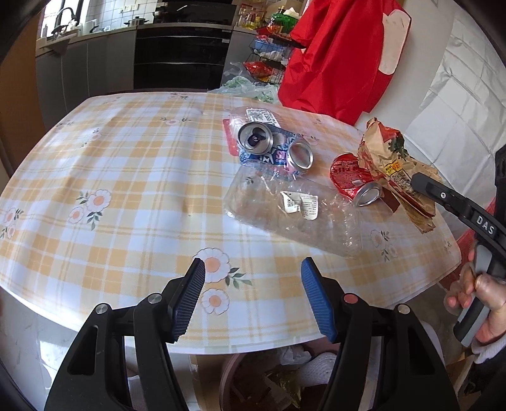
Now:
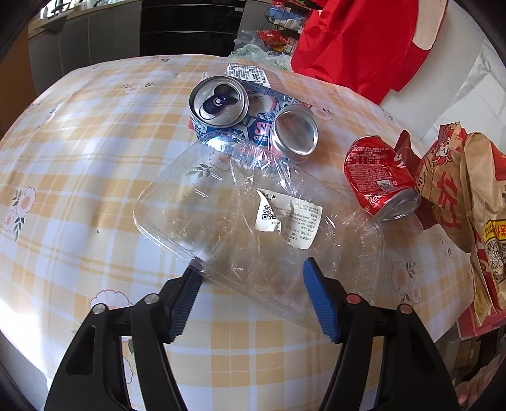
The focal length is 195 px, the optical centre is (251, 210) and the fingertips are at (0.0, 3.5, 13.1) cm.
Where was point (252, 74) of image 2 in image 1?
[265, 116]
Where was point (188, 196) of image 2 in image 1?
[244, 194]
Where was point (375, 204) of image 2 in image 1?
[351, 193]
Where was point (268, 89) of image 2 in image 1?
[280, 129]
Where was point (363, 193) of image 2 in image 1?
[343, 188]
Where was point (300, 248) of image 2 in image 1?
[311, 219]
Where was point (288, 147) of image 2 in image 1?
[297, 165]
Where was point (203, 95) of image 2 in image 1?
[246, 134]
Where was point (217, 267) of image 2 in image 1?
[271, 230]
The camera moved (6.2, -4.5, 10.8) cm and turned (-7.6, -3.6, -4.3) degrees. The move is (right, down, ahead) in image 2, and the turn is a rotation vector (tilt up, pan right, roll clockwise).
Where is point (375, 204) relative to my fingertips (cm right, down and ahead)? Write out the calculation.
Same point in image 1: (351, 193)
Lens distortion: large, but it has little effect on this depth
Corrected for the turn = (351, 193) rotated by (7.6, 3.6, 4.3) degrees = (371, 174)
Shift in y = 174 - 204 = -30 px
Pixels from centre = 174 - 210 = -36 px
Depth = (focal length * move down - pixels from centre * move ahead) / shift = (195 * (-4.5) - (-36) * 10.8) / (-30) = (-877.5 - (-388.8)) / (-30) = -488.7 / (-30) = 16.3 cm
Right of the camera: about 12.1 cm
Down from the camera: about -0.6 cm
From the fingertips = (right, down, depth) - fingertips = (12.1, -0.6, 16.3) - (0.0, 3.5, 13.1) = (12.1, -4.1, 3.2) cm
Would the fingertips close on that exact spot? no
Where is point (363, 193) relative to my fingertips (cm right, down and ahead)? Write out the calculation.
Same point in image 1: (343, 188)
Lens distortion: large, but it has little effect on this depth
Corrected for the turn = (343, 188) rotated by (7.6, 3.6, 4.3) degrees = (363, 168)
Shift in y = 168 - 193 = -25 px
Pixels from centre = 168 - 210 = -42 px
Depth = (focal length * move down - pixels from centre * move ahead) / shift = (195 * (-4.5) - (-42) * 10.8) / (-25) = (-877.5 - (-453.6)) / (-25) = -423.9 / (-25) = 17.0 cm
Right of the camera: about 11.1 cm
Down from the camera: about -1.7 cm
From the fingertips = (right, down, depth) - fingertips = (11.1, -1.7, 17.0) - (0.0, 3.5, 13.1) = (11.1, -5.2, 3.9) cm
Would the fingertips close on that exact spot? no
